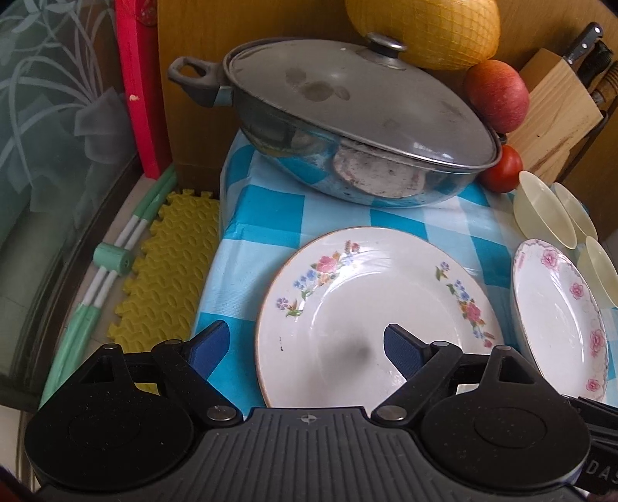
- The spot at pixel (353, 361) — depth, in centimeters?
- 15.9 centimeters, roughly.
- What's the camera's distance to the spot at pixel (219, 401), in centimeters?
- It's roughly 6.5 centimeters from the lens.
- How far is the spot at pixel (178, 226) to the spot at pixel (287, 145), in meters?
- It comes to 0.447 meters.
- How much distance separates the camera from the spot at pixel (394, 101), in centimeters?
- That's 17.5 centimeters.
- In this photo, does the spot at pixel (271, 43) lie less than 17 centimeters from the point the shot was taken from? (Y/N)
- N
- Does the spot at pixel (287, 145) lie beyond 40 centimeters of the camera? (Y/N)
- N
